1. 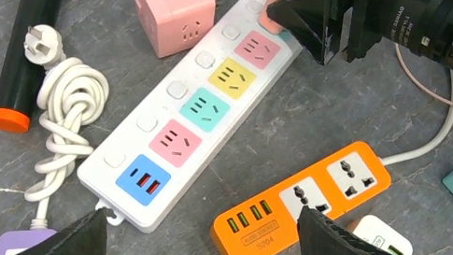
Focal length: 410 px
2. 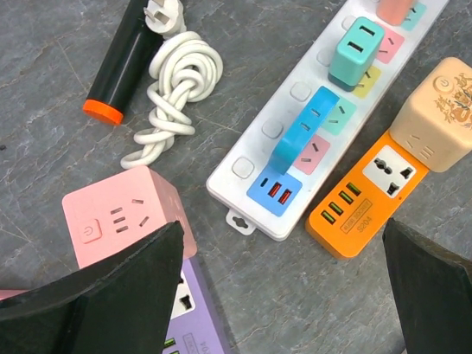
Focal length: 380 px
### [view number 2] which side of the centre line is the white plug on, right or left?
left

